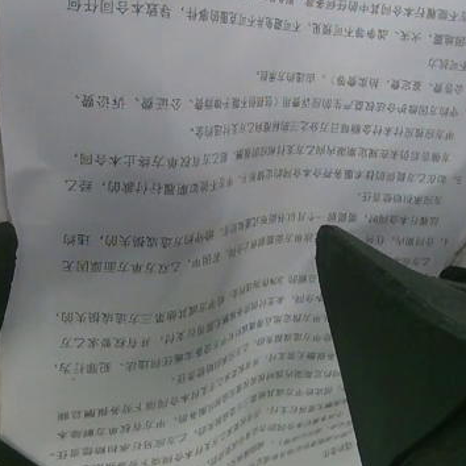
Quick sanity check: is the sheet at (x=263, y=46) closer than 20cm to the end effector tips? yes
